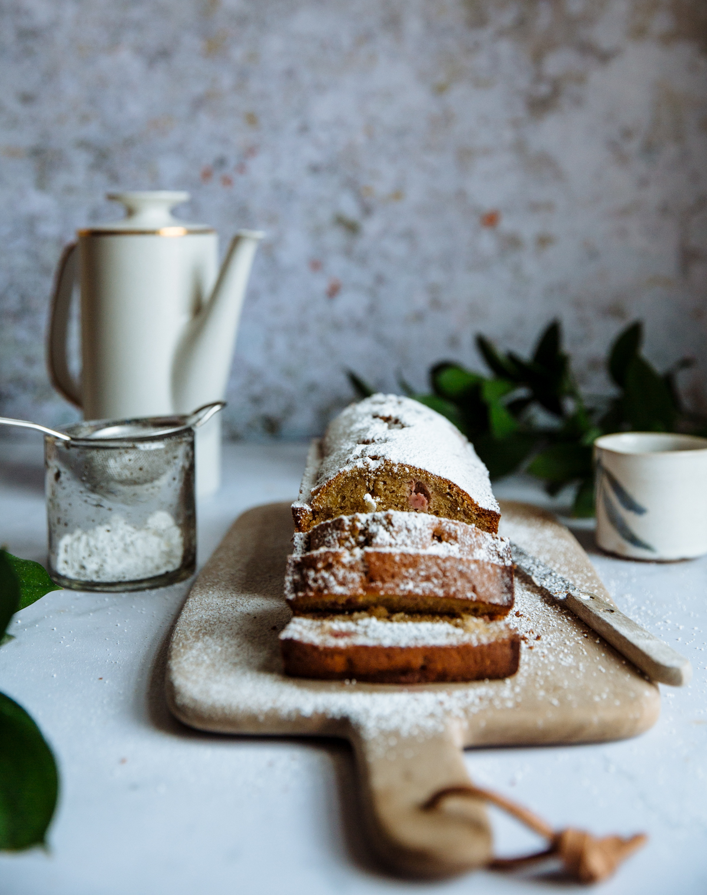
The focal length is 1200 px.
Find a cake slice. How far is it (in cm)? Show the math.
Location: (398, 648)
Edge pixels: (280, 644), (518, 650)
Size in the image = √((518 - 280)² + (650 - 644)²) = 238 px
Actual size ≈ 11.0 cm
Distance = focal length · actual size / size in the image = 1200 · 11.0 / 238 = 55.5 cm
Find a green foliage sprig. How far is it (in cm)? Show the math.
Location: (552, 409)
Edge pixels: (353, 387), (703, 420)
Size in the image = √((703 - 353)² + (420 - 387)²) = 352 px
Actual size ≈ 26.5 cm
Distance = focal length · actual size / size in the image = 1200 · 26.5 / 352 = 90.3 cm
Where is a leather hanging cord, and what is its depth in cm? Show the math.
Location: (560, 843)
Edge pixels: (431, 796), (619, 863)
Size in the image = √((619 - 431)² + (863 - 796)²) = 200 px
Actual size ≈ 7.7 cm
Distance = focal length · actual size / size in the image = 1200 · 7.7 / 200 = 46.2 cm
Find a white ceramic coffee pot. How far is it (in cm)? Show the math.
Location: (152, 317)
Edge pixels: (146, 193), (198, 491)
Size in the image = √((198 - 146)² + (491 - 193)²) = 303 px
Actual size ≈ 21.4 cm
Distance = focal length · actual size / size in the image = 1200 · 21.4 / 303 = 84.8 cm
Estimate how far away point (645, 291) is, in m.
1.054
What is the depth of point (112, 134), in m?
1.040
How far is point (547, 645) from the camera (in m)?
0.595
